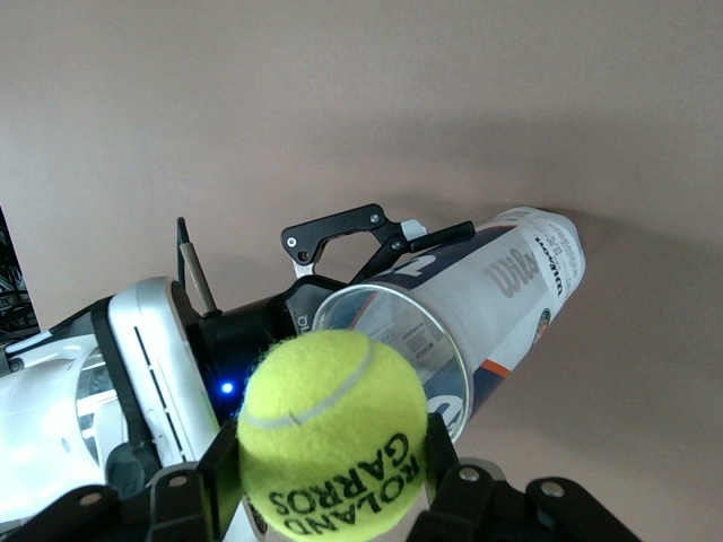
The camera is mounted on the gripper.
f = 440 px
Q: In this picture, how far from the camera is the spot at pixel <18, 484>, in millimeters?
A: 232
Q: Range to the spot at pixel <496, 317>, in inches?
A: 7.1
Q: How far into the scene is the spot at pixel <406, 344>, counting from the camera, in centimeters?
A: 21.7
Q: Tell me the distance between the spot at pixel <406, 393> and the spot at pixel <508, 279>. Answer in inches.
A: 3.9
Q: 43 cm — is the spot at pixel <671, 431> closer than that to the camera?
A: yes
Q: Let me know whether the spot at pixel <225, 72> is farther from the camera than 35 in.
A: no
